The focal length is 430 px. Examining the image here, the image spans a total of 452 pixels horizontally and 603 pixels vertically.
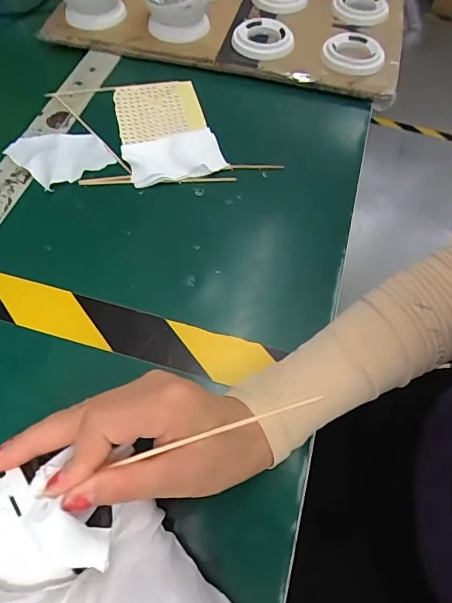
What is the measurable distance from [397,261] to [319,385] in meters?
1.665

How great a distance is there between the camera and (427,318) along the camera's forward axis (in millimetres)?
279

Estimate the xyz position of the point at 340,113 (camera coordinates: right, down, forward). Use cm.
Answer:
(13.2, -21.7, 49.6)

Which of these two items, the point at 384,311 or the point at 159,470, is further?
the point at 384,311

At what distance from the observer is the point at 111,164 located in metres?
0.419

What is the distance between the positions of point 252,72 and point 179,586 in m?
0.497

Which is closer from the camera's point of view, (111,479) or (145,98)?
(111,479)

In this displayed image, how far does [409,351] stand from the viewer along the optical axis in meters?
0.282

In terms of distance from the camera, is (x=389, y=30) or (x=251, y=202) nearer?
(x=251, y=202)

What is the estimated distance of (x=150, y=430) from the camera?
20.1 centimetres

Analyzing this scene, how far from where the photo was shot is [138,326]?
0.329 m

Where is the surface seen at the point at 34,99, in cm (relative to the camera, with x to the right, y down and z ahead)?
(-30.7, -32.3, 68.6)

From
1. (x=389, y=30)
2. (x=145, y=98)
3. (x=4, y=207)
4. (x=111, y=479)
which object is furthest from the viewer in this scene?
(x=389, y=30)

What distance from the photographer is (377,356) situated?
27.6cm

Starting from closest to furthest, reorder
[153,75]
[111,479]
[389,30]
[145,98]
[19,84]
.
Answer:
1. [111,479]
2. [145,98]
3. [153,75]
4. [389,30]
5. [19,84]

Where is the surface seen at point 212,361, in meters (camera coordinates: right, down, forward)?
(-0.010, 0.044, 0.319)

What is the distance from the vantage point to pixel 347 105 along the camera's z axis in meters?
0.488

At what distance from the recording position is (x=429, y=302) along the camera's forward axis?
286 mm

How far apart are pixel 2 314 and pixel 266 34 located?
1.477 feet

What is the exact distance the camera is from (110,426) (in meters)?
0.192

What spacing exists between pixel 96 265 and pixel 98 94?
0.793 feet

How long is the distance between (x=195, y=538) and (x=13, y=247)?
274 millimetres

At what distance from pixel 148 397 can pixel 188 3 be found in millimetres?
464
